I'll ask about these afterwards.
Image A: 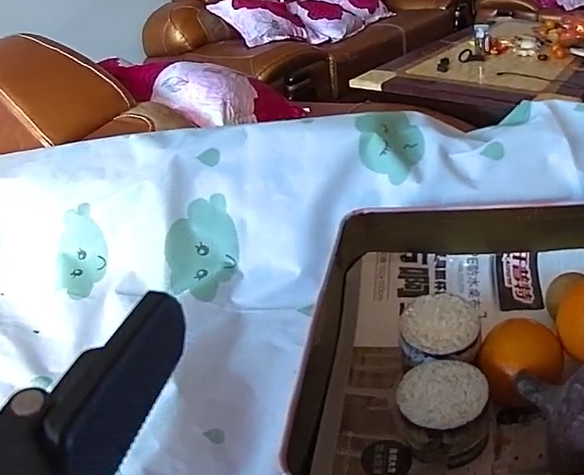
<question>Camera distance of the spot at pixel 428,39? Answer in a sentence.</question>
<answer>In this image, the depth of the spot at pixel 428,39 is roughly 2.805 m.</answer>
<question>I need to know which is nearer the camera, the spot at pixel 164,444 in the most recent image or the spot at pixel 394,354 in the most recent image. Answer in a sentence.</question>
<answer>Comparing the spot at pixel 164,444 in the most recent image and the spot at pixel 394,354 in the most recent image, the smaller distance from the camera belongs to the spot at pixel 164,444 in the most recent image.</answer>
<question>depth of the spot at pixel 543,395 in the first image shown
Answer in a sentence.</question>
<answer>The distance between the lens and the spot at pixel 543,395 in the first image shown is 0.148 m.</answer>
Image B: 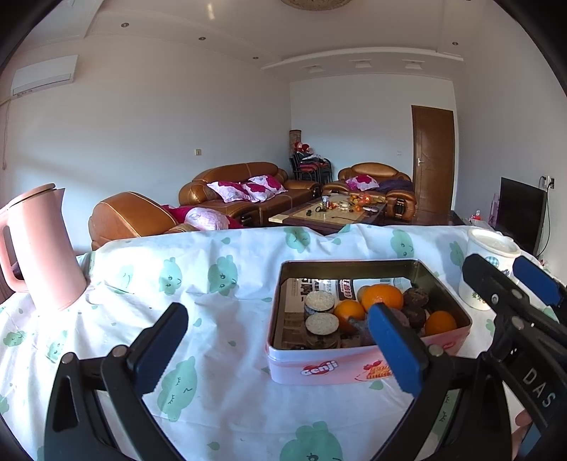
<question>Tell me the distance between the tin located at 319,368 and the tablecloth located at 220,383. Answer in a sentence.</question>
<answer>The vector from the tin located at 319,368 to the tablecloth located at 220,383 has a length of 0.089 m.</answer>
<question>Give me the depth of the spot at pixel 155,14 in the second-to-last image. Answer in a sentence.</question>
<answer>The spot at pixel 155,14 in the second-to-last image lies at roughly 2.440 m from the camera.</answer>
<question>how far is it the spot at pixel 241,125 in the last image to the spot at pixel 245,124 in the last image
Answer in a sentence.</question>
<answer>The spot at pixel 241,125 in the last image and the spot at pixel 245,124 in the last image sit about 0.101 m from each other.</answer>
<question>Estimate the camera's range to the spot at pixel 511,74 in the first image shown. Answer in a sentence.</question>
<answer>The spot at pixel 511,74 in the first image shown sits 1.487 m from the camera.</answer>
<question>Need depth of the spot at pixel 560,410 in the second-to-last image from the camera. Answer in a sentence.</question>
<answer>Seen from the camera, the spot at pixel 560,410 in the second-to-last image lies at a depth of 0.138 m.</answer>
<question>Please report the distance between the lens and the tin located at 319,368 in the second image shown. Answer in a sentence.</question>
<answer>The range from the camera to the tin located at 319,368 in the second image shown is 0.150 m.</answer>
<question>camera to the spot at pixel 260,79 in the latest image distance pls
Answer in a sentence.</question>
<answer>The camera sees the spot at pixel 260,79 in the latest image at a depth of 3.254 m.</answer>
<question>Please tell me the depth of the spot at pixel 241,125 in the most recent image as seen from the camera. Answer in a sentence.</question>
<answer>Measured from the camera, the spot at pixel 241,125 in the most recent image is 3.157 m away.</answer>
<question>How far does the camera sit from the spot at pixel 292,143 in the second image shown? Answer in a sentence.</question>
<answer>Along the camera's viewing axis, the spot at pixel 292,143 in the second image shown is 4.372 m out.</answer>
